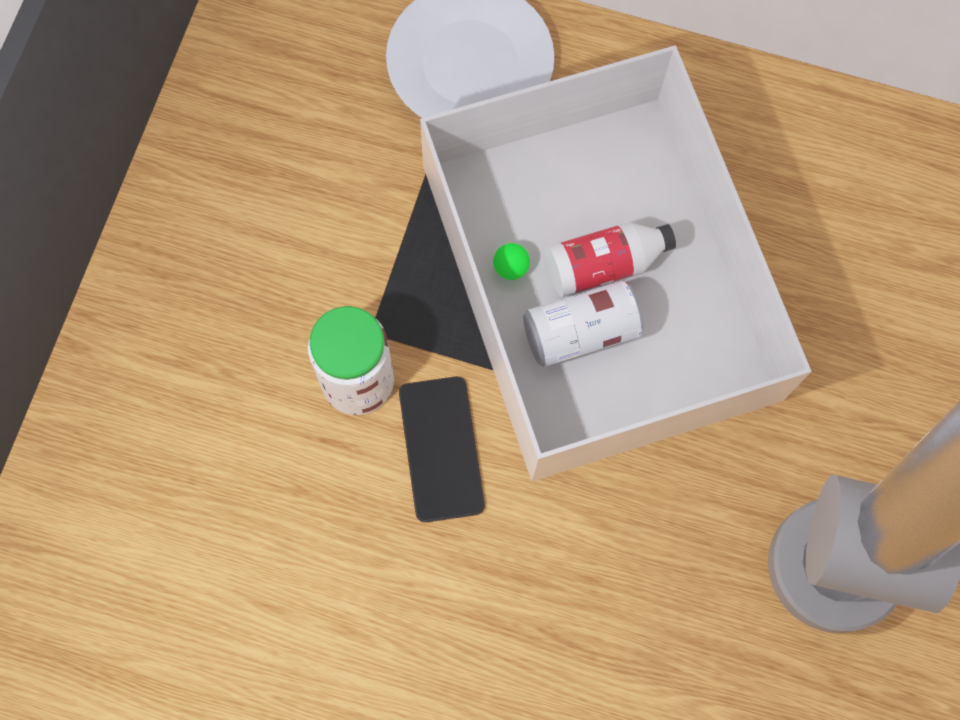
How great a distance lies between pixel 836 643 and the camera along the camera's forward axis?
53.71 inches

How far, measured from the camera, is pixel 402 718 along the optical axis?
1335mm

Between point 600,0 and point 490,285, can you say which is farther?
point 600,0

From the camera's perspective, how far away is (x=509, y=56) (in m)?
1.553

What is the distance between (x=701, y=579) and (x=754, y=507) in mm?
101

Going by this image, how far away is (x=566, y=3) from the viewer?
1581 mm

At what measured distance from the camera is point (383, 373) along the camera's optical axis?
1333mm

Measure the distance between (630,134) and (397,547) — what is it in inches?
22.18

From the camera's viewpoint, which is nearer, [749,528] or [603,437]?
[603,437]

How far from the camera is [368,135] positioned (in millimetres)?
1525

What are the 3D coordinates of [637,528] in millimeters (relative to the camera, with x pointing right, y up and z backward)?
(172, -184, -1396)

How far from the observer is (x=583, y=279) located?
1424 millimetres

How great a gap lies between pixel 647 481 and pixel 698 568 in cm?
10.9

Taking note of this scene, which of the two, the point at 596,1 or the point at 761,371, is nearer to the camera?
the point at 761,371

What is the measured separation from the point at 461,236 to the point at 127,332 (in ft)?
1.325

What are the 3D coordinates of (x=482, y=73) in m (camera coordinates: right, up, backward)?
(0.003, 0.347, -1.546)

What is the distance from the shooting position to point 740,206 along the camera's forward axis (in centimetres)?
137.7
